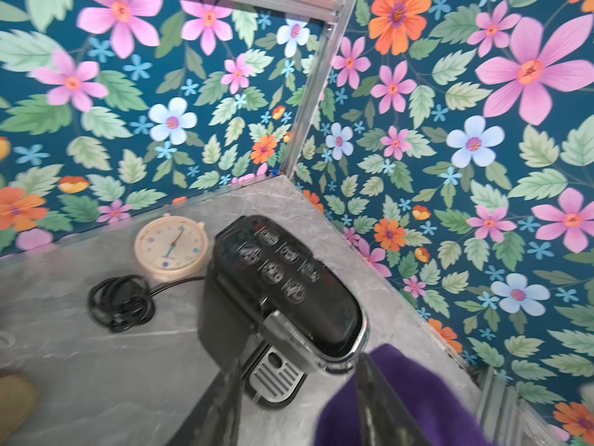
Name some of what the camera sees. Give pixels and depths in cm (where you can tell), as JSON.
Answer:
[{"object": "coiled black cable", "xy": [120, 303]}, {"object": "cream clock", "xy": [170, 246], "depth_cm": 48.3}]

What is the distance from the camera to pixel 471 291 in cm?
55.6

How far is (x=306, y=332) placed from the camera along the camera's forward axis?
24.5 cm

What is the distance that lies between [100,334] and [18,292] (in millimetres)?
140

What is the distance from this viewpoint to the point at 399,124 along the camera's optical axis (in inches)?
21.19

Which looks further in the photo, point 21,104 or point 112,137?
point 112,137

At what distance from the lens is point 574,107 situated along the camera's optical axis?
0.356m

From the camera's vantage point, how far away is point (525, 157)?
412mm

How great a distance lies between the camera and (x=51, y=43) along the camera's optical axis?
1.019ft

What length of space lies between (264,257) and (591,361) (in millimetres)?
641

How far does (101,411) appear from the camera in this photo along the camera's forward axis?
340mm

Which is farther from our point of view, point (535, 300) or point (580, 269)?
point (535, 300)

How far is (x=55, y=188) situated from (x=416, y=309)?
81.8 centimetres

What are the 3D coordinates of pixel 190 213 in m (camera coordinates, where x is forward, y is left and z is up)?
(0.585, 0.247, 0.021)

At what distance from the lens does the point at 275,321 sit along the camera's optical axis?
251mm

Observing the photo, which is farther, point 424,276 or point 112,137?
point 424,276

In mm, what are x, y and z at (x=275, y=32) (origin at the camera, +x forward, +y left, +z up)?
(490, 42, 348)

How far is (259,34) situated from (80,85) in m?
0.300
